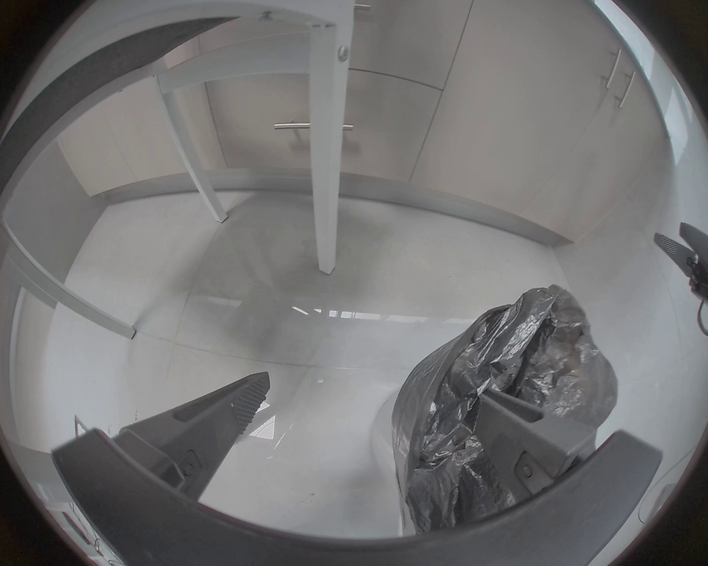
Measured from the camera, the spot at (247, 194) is 19.6 in away.
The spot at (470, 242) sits 20.7 in from the camera.
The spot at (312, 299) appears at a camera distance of 14.9 in.
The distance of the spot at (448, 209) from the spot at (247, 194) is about 24.7 in.
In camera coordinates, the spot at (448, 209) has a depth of 21.8 in.
